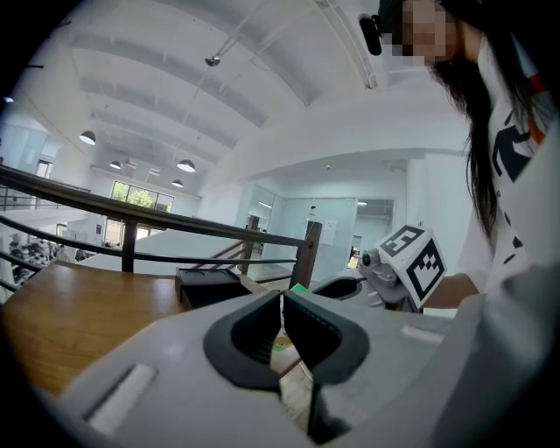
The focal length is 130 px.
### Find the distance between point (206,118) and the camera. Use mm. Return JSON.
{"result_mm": 2740}

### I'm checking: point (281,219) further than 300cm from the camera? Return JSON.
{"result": true}

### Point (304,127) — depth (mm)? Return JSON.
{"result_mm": 1979}

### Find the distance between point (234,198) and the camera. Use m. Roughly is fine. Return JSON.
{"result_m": 3.62}

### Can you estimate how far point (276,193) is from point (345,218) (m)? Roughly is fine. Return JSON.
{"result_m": 2.37}

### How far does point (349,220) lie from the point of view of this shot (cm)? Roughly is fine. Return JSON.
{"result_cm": 313}

